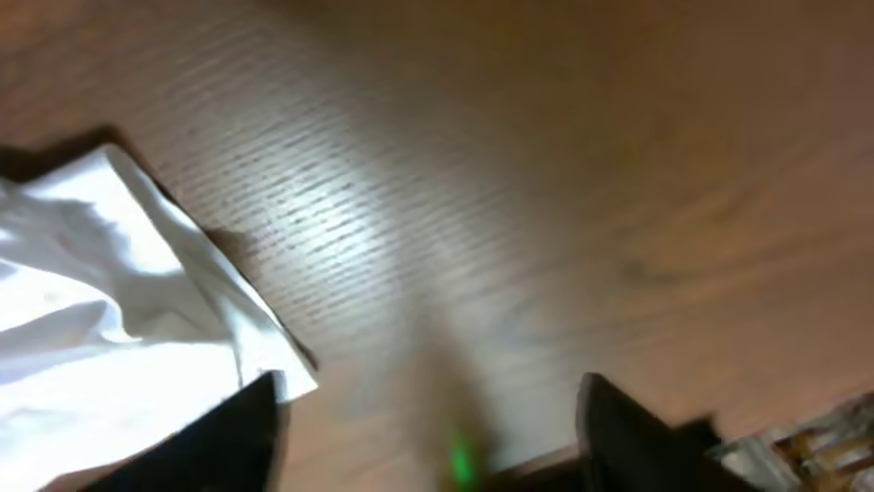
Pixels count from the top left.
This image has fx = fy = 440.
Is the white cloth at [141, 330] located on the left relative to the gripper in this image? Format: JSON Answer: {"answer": true}
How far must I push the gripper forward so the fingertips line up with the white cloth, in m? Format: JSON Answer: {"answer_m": 0.054}
